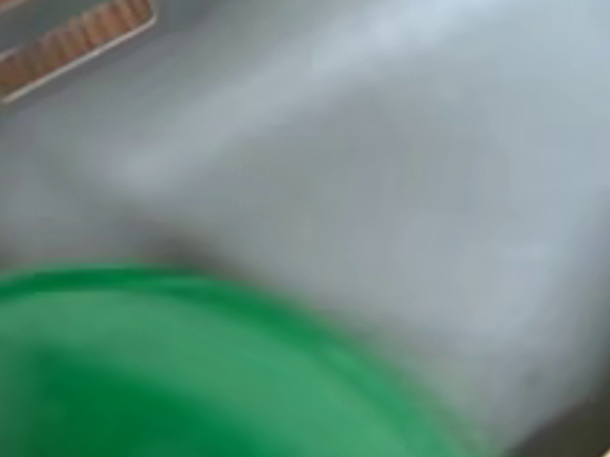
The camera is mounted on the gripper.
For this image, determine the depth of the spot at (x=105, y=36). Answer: 134 mm
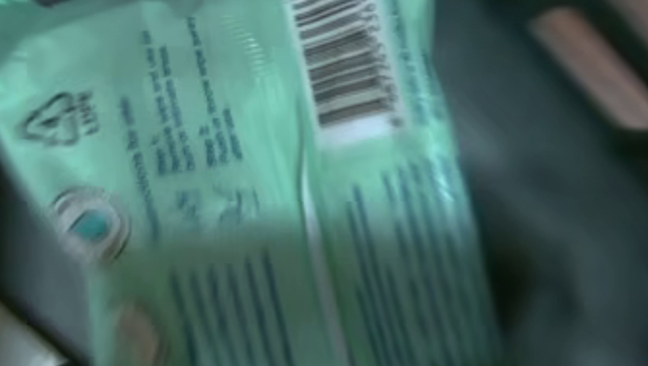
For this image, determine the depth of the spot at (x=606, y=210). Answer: 118 mm
